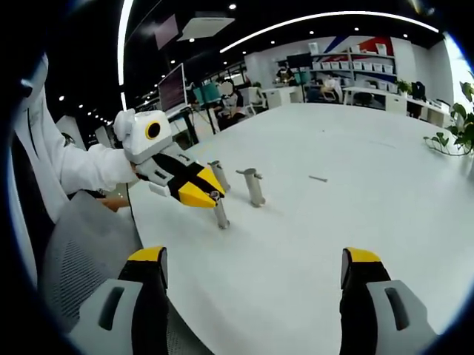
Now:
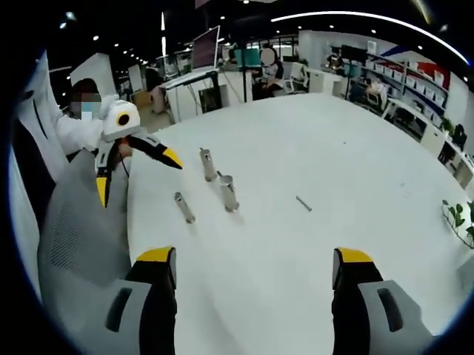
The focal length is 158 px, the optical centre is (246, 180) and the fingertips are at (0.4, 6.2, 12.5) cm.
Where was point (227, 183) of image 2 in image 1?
[252, 174]
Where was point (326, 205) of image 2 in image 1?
[335, 173]
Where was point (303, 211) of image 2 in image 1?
[320, 184]
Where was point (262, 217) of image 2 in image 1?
[291, 200]
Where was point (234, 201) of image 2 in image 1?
[260, 196]
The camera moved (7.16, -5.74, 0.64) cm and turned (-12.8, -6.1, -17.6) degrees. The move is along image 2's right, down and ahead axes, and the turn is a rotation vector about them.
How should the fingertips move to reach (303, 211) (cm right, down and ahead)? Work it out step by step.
In image 1: (320, 184)
Lens distortion: too large to triangulate
Depth ≈ 24.6 cm
Right of the camera ≈ 9.5 cm
Down from the camera ≈ 5.1 cm
Offset = (right, down, depth) - fingertips = (9.5, 5.1, 24.6) - (0.4, 6.2, 12.5) = (9.1, -1.1, 12.1) cm
Between the fingers? no
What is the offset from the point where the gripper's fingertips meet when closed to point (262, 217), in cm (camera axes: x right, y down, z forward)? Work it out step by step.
In image 1: (291, 200)
Lens distortion: small
With the camera's turn undone = (291, 200) rotated by (12.8, 6.1, 17.6) degrees = (306, 181)
Disparity in x = 306 - 262 = 44 px
Pixels from centre = 306 - 246 = 60 px
Depth = (focal length · move right - pixels from centre · move ahead) / disparity = (158 · 7.16 - 60 · 0.64) / 44 = (1131.28 - 38.4) / 44 = 1092.88 / 44 = 24.8 cm
Right of the camera = (x - centre x) · depth / focal length = (262 - 246) · 24.8 / 158 = 2.5 cm
Down from the camera = (y - centre y) · depth / focal length = (217 - 180) · 24.8 / 158 = 5.8 cm
Offset = (right, down, depth) - fingertips = (2.5, 5.8, 24.8) - (0.4, 6.2, 12.5) = (2.1, -0.4, 12.3) cm
Between the fingers? no
